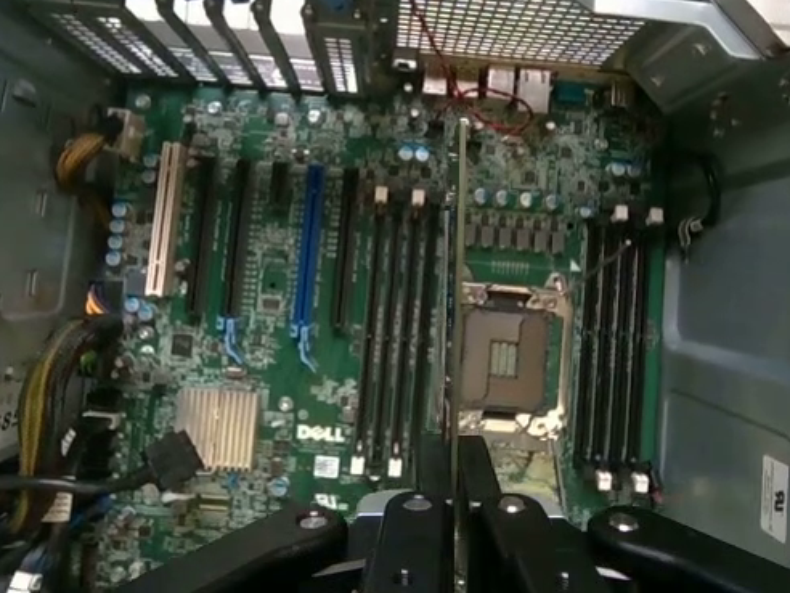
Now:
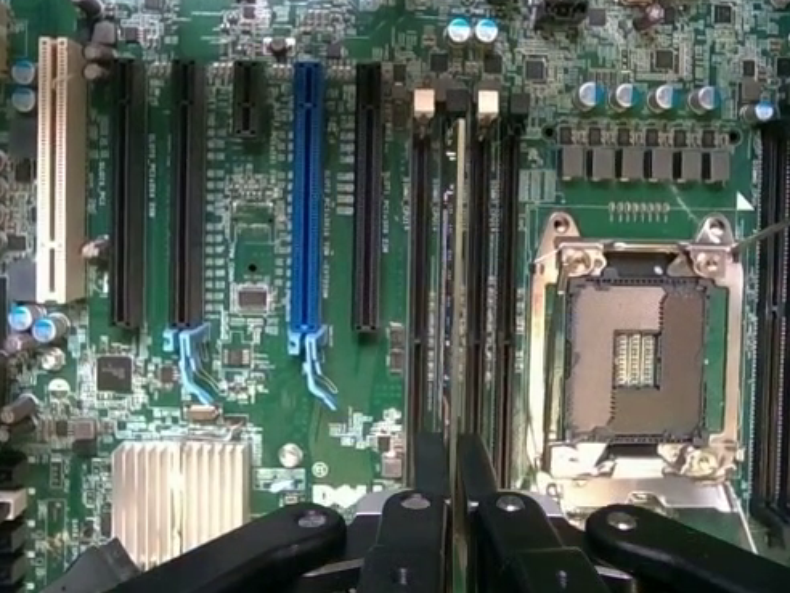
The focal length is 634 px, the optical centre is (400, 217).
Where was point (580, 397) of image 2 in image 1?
[467, 380]
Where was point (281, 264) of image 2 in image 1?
[290, 284]
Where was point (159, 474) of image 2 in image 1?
[205, 407]
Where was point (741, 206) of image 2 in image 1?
[573, 268]
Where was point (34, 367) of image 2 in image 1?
[134, 337]
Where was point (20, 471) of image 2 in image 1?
[118, 401]
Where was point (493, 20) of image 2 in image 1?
[427, 147]
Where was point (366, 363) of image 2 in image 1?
[337, 349]
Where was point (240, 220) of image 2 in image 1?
[267, 256]
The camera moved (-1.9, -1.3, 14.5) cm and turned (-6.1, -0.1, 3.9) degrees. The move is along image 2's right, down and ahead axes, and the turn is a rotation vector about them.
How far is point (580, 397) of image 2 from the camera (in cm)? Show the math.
In image 1: (467, 380)
Lens distortion: small
With the camera's turn undone = (467, 380) rotated by (6.1, 0.1, -3.9) degrees = (475, 305)
Parallax in x = 475 - 580 = -105 px
Pixels from centre = 475 - 400 = 75 px
Depth = (focal length × move right - pixels from centre × move ahead) / parallax = (634 × (-1.9) - 75 × 14.5) / (-105) = (-1204.6 - 1087.5) / (-105) = -2292.1 / (-105) = 21.8 cm
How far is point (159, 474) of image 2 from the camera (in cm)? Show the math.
In image 1: (205, 407)
Lens distortion: small
With the camera's turn undone = (205, 407) rotated by (6.1, 0.1, -3.9) degrees = (222, 348)
Parallax in y = 348 - 474 = -126 px
Pixels from centre = 348 - 217 = 131 px
Depth = (focal length × move down - pixels from centre × move ahead) / parallax = (634 × (-1.3) - 131 × 14.5) / (-126) = (-824.2 - 1899.5) / (-126) = -2723.7 / (-126) = 21.6 cm
